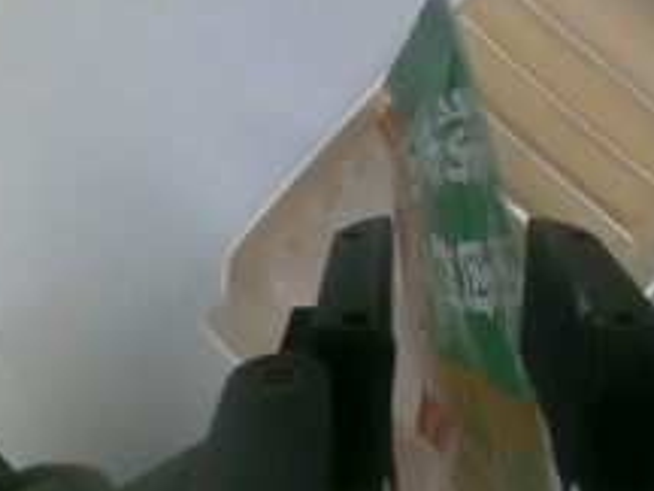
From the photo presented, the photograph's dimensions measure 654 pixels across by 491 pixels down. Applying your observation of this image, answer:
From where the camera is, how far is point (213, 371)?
360 millimetres

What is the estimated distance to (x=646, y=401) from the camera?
0.07 meters

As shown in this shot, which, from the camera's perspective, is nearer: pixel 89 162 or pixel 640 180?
pixel 640 180

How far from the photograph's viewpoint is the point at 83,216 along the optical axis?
375 millimetres

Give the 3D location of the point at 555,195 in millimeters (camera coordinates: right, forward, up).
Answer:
(111, 308, 24)

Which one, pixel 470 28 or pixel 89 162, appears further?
pixel 89 162

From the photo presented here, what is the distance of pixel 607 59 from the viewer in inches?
12.02

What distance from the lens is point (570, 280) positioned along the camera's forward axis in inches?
3.33

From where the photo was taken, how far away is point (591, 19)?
0.30 m

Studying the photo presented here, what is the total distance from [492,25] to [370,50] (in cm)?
7.4

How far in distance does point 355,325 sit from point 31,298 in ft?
1.12

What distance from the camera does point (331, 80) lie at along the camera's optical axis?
1.165ft

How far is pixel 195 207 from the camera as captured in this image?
365mm

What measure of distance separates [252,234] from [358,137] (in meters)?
0.07

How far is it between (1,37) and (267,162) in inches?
6.66

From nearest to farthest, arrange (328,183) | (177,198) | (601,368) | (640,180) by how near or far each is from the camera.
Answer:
(601,368) → (640,180) → (328,183) → (177,198)

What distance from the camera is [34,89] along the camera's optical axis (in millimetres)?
383

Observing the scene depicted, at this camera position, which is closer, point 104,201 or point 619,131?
point 619,131

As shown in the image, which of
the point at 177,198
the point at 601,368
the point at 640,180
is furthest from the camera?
the point at 177,198

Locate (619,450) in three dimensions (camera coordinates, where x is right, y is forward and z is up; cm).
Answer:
(3.5, 7.5, -2.4)

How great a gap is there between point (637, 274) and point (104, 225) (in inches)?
10.76

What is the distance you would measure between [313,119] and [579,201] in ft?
0.48

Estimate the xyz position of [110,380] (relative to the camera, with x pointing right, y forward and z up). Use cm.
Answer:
(-11.5, 37.0, -7.2)
